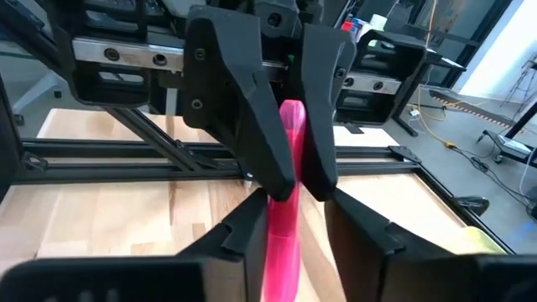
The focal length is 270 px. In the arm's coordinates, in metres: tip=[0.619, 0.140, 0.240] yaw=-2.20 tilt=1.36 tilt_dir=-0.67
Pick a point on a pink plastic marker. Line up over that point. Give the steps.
Pink plastic marker: at (284, 235)
Where the gripper would land: (299, 196)
Gap right in the picture ≈ -0.005 m
Gap up in the picture ≈ -0.012 m
Picture right, in the arm's axes = (cos(yaw), sin(yaw)) = (cos(-2.20), sin(-2.20)) = (-0.589, -0.808)
Picture up, in the arm's axes = (-sin(yaw), cos(yaw)) = (0.808, -0.589)
Move = gap right × picture right + gap up × picture up = -0.005 × (-0.589, -0.808) + (-0.012) × (0.808, -0.589) = (-0.007, 0.011) m
Target = tip + move = (0.619, 0.140) + (-0.007, 0.011) = (0.612, 0.151) m
Length of the move = √((-0.007)² + 0.011²) = 0.013 m
Lined up to begin with (within 0.02 m)? 0.013 < 0.02, so yes
